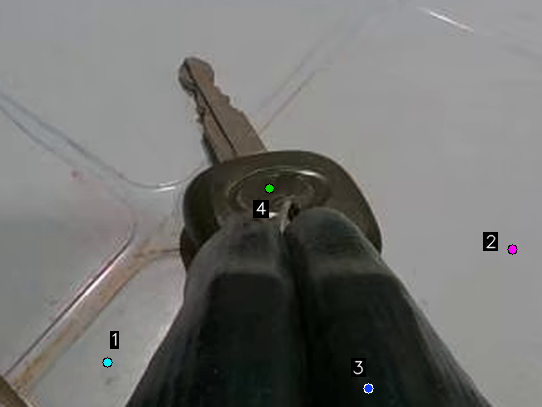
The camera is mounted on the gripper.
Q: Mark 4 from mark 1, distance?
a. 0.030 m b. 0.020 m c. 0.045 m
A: c
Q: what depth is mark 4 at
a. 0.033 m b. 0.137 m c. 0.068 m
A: b
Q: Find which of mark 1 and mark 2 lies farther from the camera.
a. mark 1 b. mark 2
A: b
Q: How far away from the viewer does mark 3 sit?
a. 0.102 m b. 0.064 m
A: b
